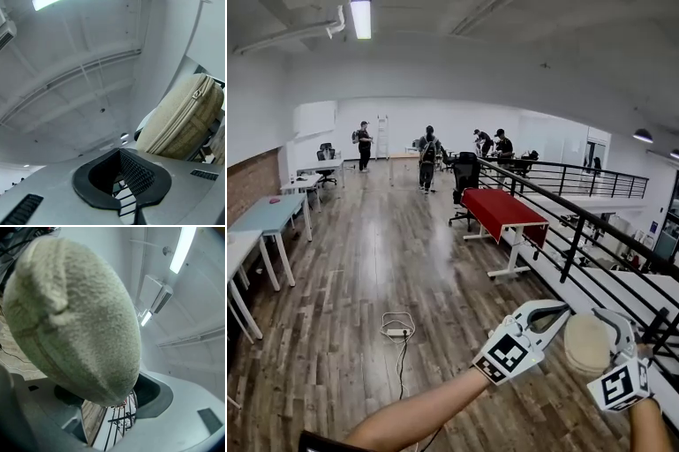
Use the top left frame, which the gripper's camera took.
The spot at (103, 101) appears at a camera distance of 4.03 metres.
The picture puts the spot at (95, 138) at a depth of 7.55 metres.
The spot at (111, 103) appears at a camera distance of 4.42 metres.
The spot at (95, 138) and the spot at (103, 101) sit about 4.80 metres from each other.
